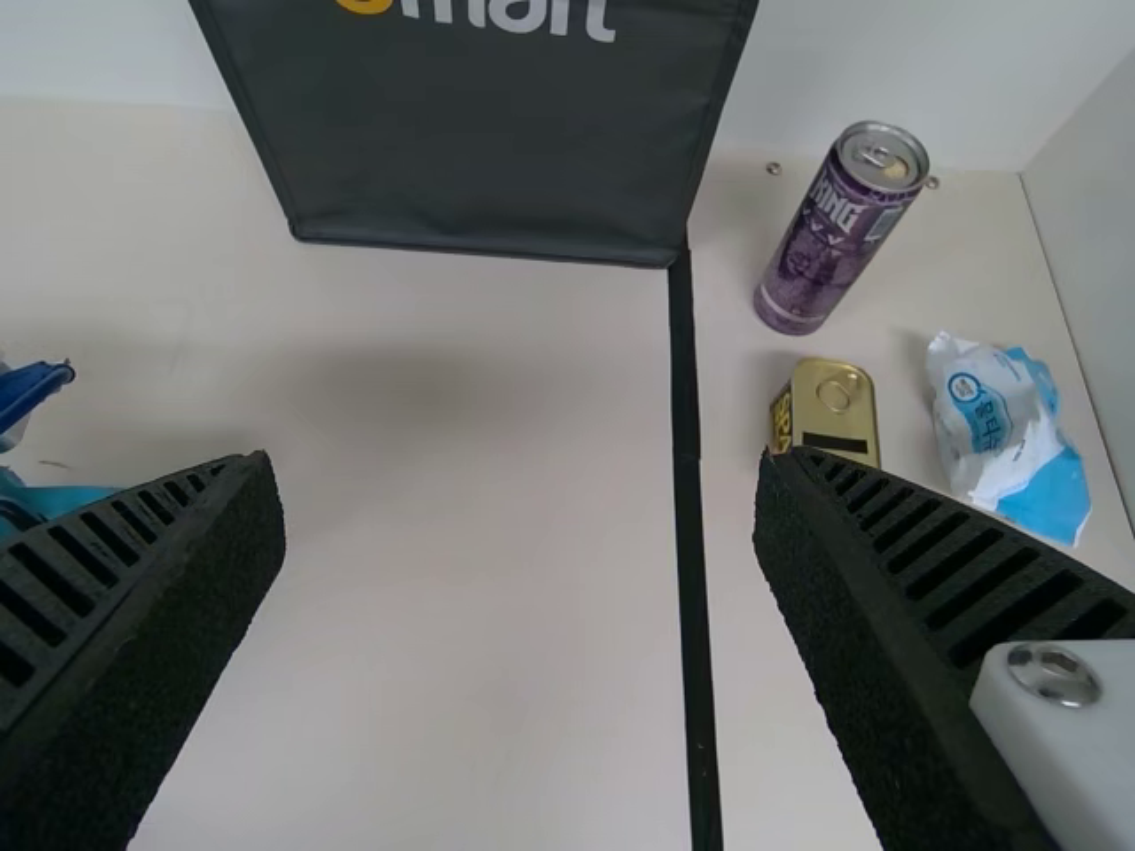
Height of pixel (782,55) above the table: 3.4 inches
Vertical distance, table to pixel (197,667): 13.3 inches
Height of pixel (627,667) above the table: 0.0 inches
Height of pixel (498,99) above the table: 5.4 inches
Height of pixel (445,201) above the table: 1.9 inches
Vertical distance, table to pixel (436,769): 0.0 inches
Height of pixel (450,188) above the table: 2.4 inches
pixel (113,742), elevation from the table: 13.8 inches
